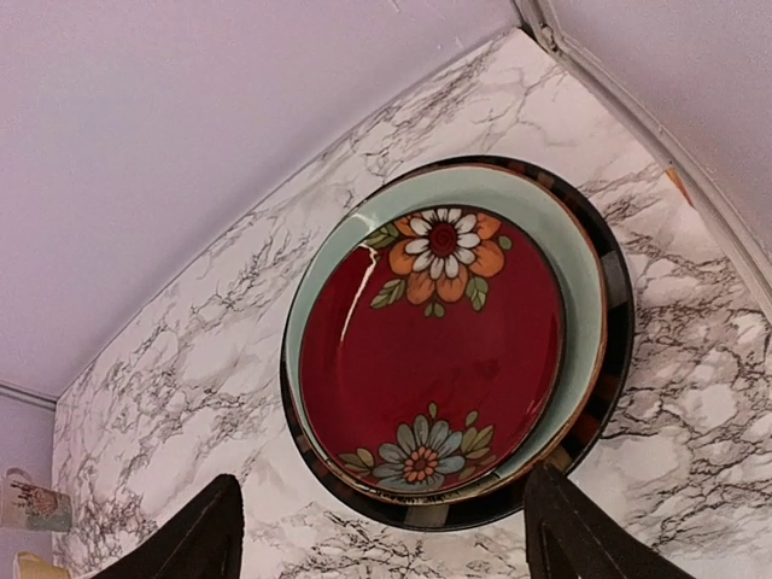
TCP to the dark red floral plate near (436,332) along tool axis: 12.5 centimetres.
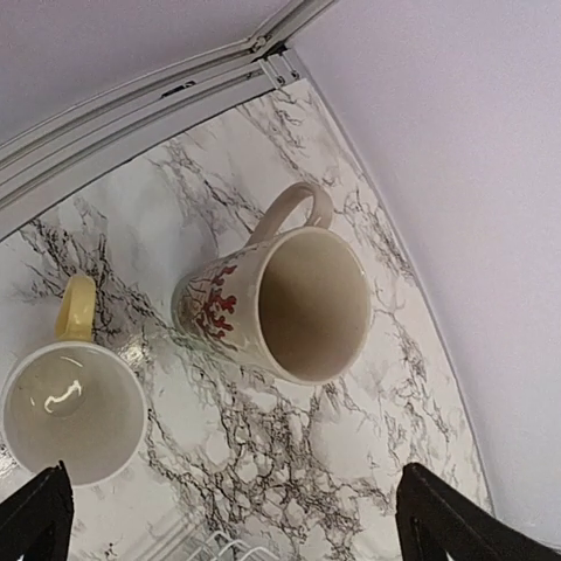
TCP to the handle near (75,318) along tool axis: 11.0 centimetres.
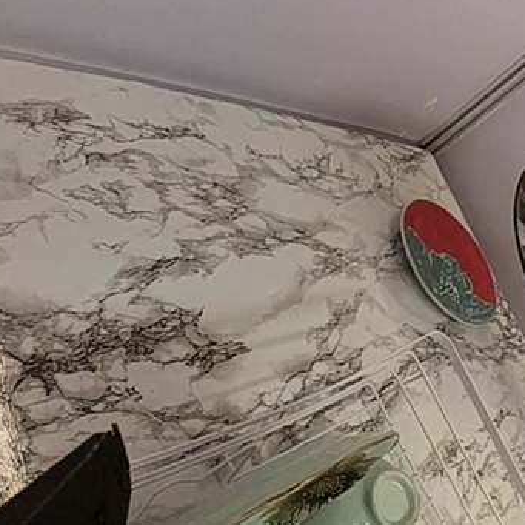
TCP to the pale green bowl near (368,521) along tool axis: 14.1 centimetres.
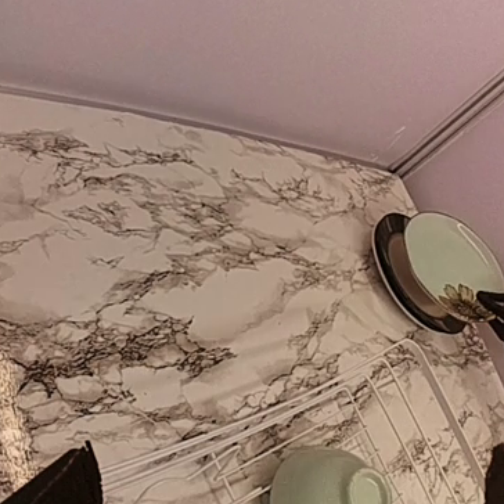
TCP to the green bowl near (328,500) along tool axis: 15.3 centimetres.
